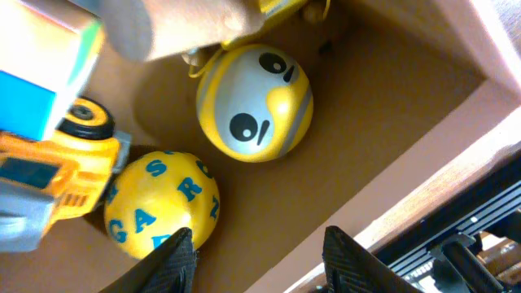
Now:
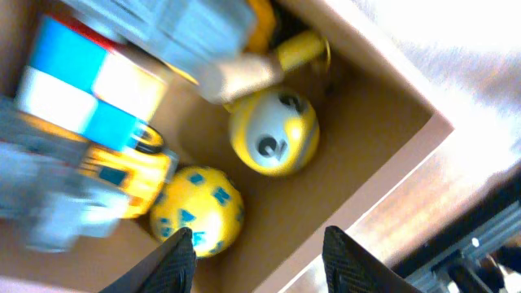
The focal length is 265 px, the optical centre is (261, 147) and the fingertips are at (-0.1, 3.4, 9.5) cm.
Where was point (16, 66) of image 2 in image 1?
out of view
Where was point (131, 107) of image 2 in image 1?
[42, 78]
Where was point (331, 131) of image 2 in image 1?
[328, 104]
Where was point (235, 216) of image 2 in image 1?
[208, 211]
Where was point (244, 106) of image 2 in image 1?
[215, 69]
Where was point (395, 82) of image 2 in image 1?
[424, 31]
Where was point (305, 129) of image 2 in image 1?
[294, 102]
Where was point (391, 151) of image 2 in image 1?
[416, 135]
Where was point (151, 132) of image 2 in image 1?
[90, 107]
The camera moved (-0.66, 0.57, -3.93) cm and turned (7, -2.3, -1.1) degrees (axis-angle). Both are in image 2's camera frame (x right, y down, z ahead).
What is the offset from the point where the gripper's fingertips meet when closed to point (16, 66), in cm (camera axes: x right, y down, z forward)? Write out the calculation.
Match in image 1: out of view, so can't triangulate
Depth by eye ≈ 16.3 cm
Right of the camera = (x - centre x) × depth / focal length = (16 - 261) × 16.3 / 265 = -15.1 cm
Down from the camera = (y - centre y) × depth / focal length = (66 - 147) × 16.3 / 265 = -5.0 cm
Offset = (right, down, depth) - fingertips = (-15.1, -5.0, 16.3) - (-0.1, 3.4, 9.5) = (-15.0, -8.4, 6.8) cm
Between the fingers? no
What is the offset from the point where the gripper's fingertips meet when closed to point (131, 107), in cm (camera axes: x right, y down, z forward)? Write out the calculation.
Match in image 1: (42, 78)
Lens distortion: small
Without the rotation = (42, 78) rotated by (-7, 2.3, 1.1) degrees = (65, 109)
Disparity in x = 65 - 131 = -66 px
Pixels from centre = 65 - 261 = -196 px
Depth = (focal length × move right - pixels from centre × move ahead) / disparity = (265 × (-0.66) - (-196) × (-3.93)) / (-66) = (-174.9 - 770.28) / (-66) = -945.18 / (-66) = 14.3 cm
Right of the camera = (x - centre x) × depth / focal length = (131 - 261) × 14.3 / 265 = -7.0 cm
Down from the camera = (y - centre y) × depth / focal length = (107 - 147) × 14.3 / 265 = -2.2 cm
Offset = (right, down, depth) - fingertips = (-7.0, -2.2, 14.3) - (-0.1, 3.4, 9.5) = (-6.9, -5.6, 4.8) cm
Between the fingers? no
